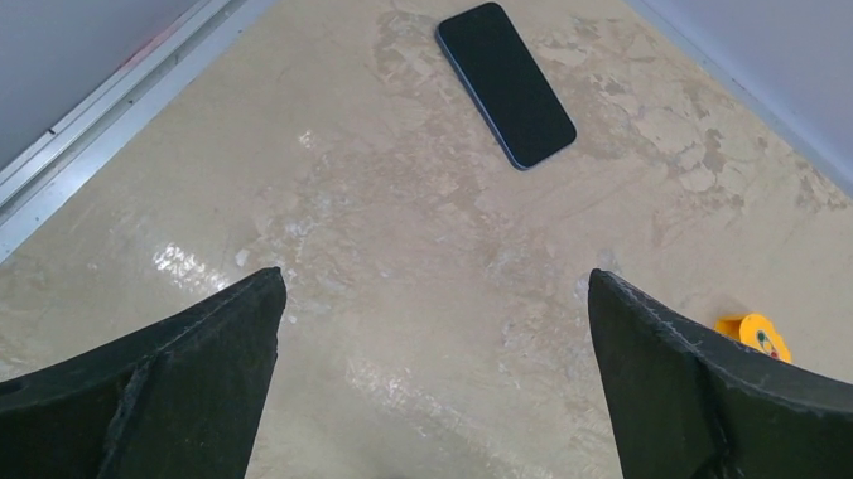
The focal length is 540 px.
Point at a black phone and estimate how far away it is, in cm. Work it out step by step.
Position in the image: (488, 54)
Opposite edges: (463, 13), (549, 155)
Apparent span = sqrt((549 - 463)^2 + (155 - 13)^2) = 166 px
Actual span ≈ 14.7 cm
Depth = focal length * actual span / apparent span = 540 * 14.7 / 166 = 47.8 cm
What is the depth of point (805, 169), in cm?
58.2
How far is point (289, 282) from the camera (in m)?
0.381
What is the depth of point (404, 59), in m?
0.454
